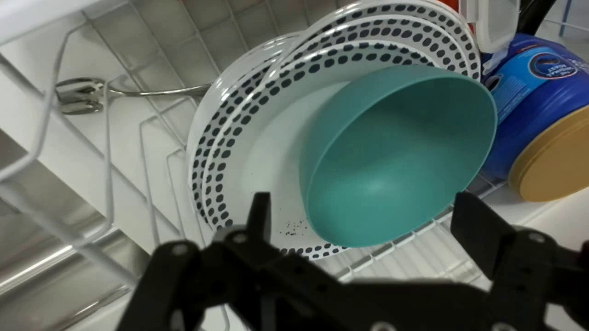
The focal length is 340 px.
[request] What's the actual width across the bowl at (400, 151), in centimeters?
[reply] I'd put it at 16.4cm.
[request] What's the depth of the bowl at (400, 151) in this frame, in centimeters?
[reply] About 33.2cm from the camera.
